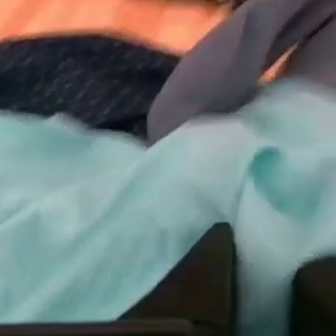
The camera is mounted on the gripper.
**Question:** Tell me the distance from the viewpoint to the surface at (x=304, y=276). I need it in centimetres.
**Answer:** About 7 centimetres from the camera.

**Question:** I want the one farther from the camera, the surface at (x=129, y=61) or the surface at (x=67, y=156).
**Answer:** The more distant is the surface at (x=129, y=61).

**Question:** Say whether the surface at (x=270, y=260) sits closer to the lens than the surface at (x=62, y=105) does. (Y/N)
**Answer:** Y

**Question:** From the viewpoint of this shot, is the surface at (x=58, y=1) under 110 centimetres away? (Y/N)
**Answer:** Y

